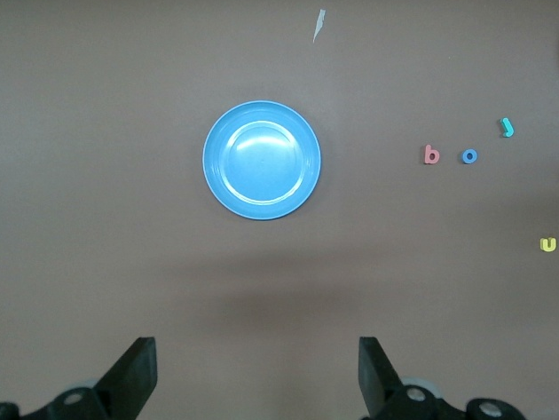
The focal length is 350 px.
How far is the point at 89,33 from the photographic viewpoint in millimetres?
578

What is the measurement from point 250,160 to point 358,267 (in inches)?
10.68

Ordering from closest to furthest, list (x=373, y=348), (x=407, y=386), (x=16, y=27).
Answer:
(x=407, y=386) → (x=373, y=348) → (x=16, y=27)

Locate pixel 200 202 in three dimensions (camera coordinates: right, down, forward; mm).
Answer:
(-139, -14, 608)

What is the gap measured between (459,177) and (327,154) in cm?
23.7

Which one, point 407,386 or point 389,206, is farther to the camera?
point 389,206

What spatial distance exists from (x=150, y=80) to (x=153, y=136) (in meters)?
0.094

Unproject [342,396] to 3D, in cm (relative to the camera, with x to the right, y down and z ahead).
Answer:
(11.9, 35.6, 64.7)

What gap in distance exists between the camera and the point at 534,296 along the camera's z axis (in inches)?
24.77

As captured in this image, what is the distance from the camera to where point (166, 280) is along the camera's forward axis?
0.622m

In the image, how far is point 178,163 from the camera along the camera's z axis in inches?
23.66

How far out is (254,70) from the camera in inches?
23.06

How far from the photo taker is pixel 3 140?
0.595 m

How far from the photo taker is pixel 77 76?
0.585 meters

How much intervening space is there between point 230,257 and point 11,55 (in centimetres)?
50.3

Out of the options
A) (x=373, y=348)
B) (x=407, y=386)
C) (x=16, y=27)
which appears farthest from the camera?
(x=16, y=27)

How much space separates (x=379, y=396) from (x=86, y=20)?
0.695 m

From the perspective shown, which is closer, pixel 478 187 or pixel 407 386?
pixel 407 386

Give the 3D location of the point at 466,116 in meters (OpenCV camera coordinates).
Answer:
(0.325, -0.162, 0.595)

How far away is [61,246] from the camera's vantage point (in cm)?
61.5

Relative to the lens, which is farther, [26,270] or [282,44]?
[26,270]

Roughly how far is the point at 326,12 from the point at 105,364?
74.4 centimetres

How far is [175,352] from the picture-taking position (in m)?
0.637
